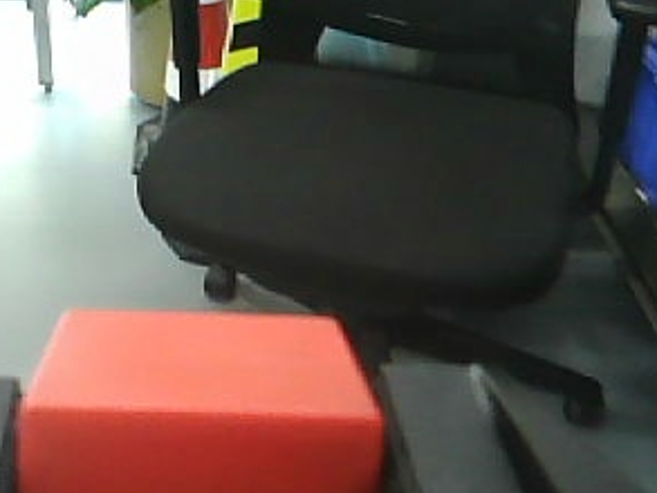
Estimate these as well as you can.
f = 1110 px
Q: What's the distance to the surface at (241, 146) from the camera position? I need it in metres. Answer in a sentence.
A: The surface at (241, 146) is at a depth of 1.32 metres.
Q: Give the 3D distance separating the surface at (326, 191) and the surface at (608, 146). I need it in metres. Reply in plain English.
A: Straight-line distance, the surface at (326, 191) to the surface at (608, 146): 0.36 metres.
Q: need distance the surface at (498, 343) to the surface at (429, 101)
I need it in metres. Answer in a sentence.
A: The Euclidean distance from the surface at (498, 343) to the surface at (429, 101) measures 0.42 metres.
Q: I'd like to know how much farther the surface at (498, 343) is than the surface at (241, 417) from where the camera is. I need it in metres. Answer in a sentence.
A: The extra depth of the surface at (498, 343) over the surface at (241, 417) is 1.59 metres.
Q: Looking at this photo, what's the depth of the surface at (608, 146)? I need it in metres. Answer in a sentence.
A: The image puts the surface at (608, 146) at a depth of 1.37 metres.
